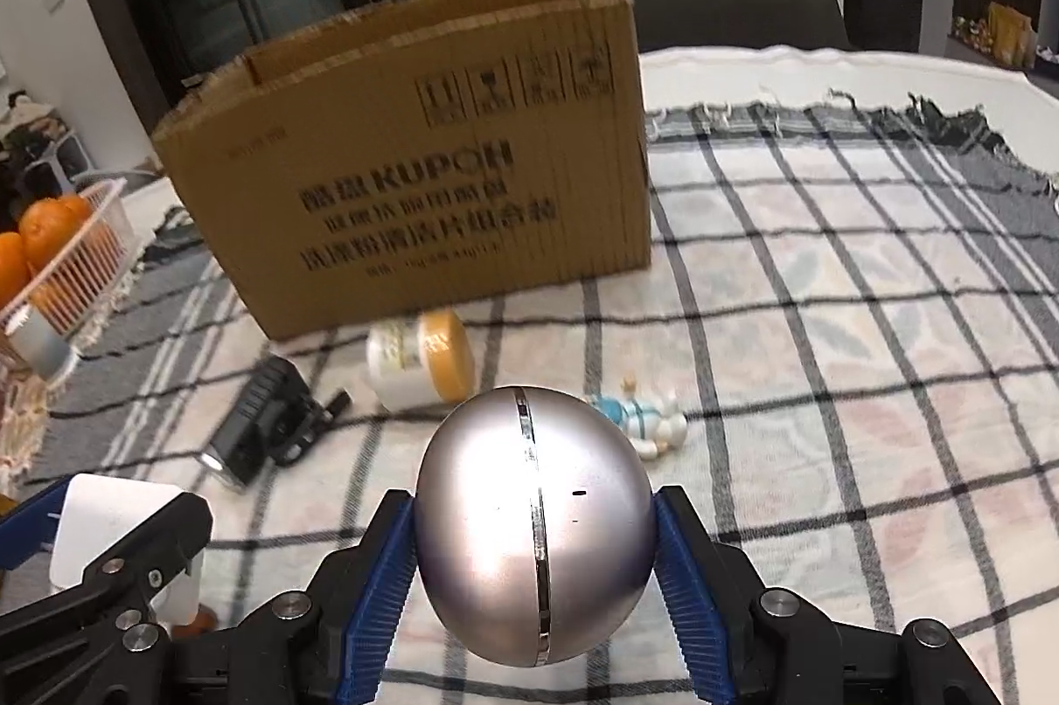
Q: I'd like to know the width of the silver metal ball at (535, 519).
A: roughly 0.050 m
Q: Measure the straight-line distance from the silver metal ball at (535, 519) to the checked cloth at (939, 413).
A: It's about 0.211 m.
Q: Which sits further from the lens, the checked cloth at (939, 413) or the silver metal ball at (535, 519)?
A: Farther: the checked cloth
